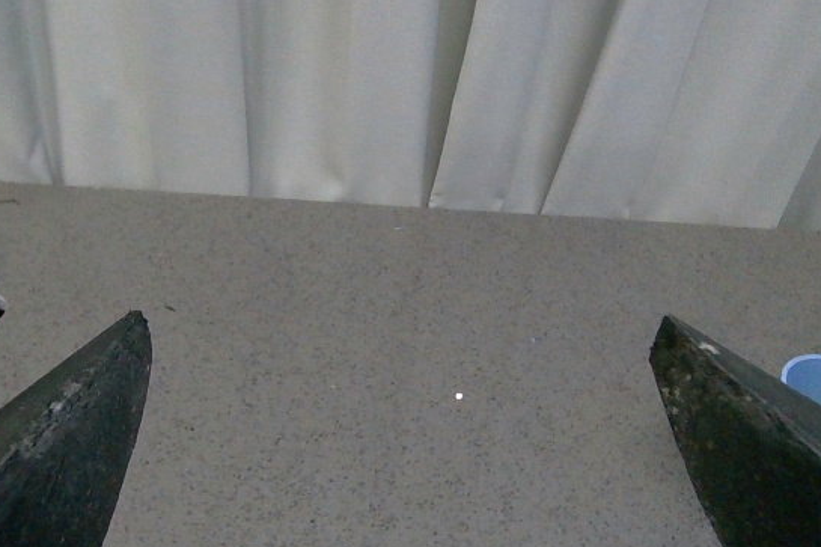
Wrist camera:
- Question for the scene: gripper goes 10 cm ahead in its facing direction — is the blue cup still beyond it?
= yes
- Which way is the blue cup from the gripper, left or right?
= right
